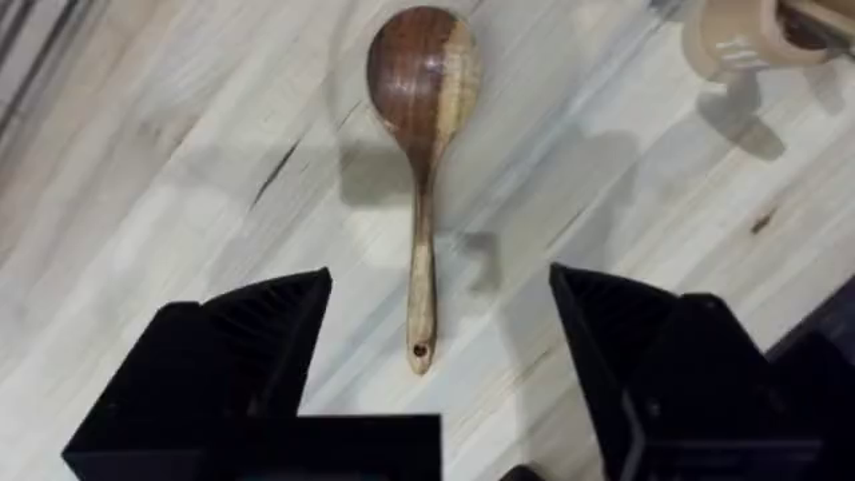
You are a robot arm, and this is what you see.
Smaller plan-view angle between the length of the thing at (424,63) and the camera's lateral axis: 89 deg
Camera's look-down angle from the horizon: 75 deg
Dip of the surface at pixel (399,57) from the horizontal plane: 6 deg
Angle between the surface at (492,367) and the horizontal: 0 deg
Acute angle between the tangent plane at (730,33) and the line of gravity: 3 deg
